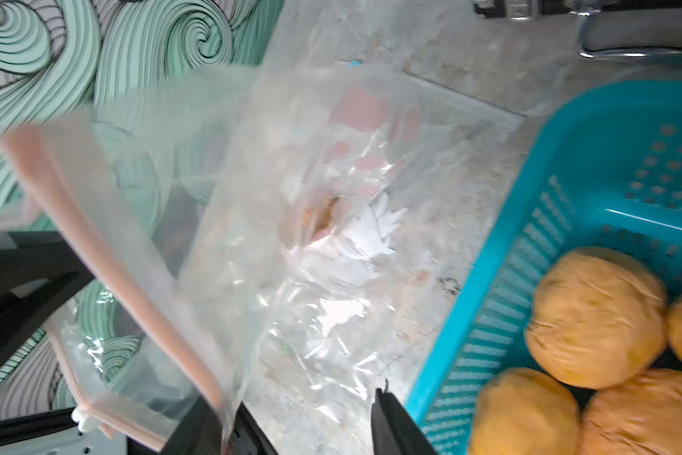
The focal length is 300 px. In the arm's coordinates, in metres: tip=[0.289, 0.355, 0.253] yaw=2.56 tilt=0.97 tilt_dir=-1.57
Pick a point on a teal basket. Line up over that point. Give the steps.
Teal basket: at (614, 185)
Spot straight below the gripper: (433, 373)
Error right in the image: about 0.123 m
Error up in the image: about 0.125 m
Image right, in the arm's axes = (cos(yaw), sin(yaw)) = (cos(2.56), sin(2.56)) = (-0.836, 0.549)
Image up, in the arm's axes = (-sin(yaw), cos(yaw)) = (-0.549, -0.836)
Move = error right * image right + error up * image up = 0.123 * (-0.836, 0.549) + 0.125 * (-0.549, -0.836) = (-0.171, -0.037) m
Goal = tip + move = (0.289, 0.355) + (-0.171, -0.037) = (0.118, 0.318) m
Length of the move = sqrt((-0.171)^2 + (-0.037)^2) = 0.175 m
Lined up already (within 0.02 m)? 0.175 >= 0.02, so no
